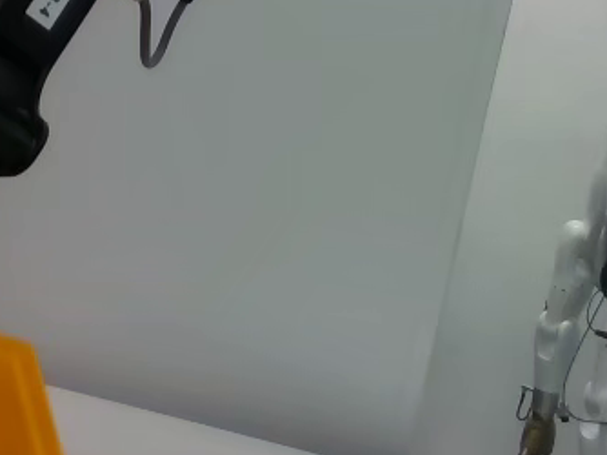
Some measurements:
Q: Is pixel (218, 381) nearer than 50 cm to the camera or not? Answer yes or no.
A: no
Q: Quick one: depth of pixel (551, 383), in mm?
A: 2316 mm
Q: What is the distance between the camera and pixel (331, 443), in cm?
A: 84.2 cm
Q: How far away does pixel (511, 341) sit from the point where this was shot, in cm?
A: 255.8 cm
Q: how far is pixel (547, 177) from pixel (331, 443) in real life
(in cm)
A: 178.3 cm
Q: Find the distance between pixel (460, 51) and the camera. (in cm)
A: 79.7 cm
